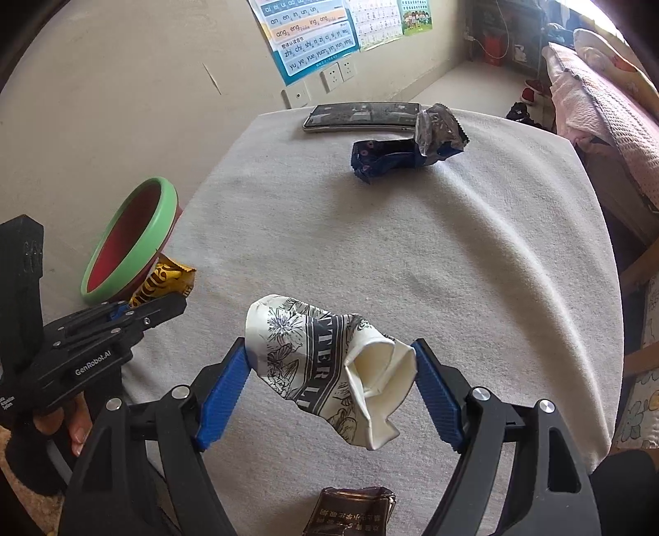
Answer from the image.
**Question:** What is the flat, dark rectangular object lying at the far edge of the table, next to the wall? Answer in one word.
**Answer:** Phone

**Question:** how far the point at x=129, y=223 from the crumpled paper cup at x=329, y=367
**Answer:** It comes to 0.522 meters.

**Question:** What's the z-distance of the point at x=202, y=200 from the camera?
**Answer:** Close to 0.309 meters.

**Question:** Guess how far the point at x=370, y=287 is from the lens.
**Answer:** Roughly 0.195 meters.

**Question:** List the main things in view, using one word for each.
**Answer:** Gripper, cup, wrappers, phone, bowl, table, tablecloth, wall, outlets, posters, bed, hand

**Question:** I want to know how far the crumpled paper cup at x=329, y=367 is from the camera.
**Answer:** Roughly 0.104 meters from the viewpoint.

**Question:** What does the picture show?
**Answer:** A gripper holds a crumpled, printed paper item over a cloth-covered table, while a second gripper at the left holds a yellow and black wrapper by a green-rimmed container.

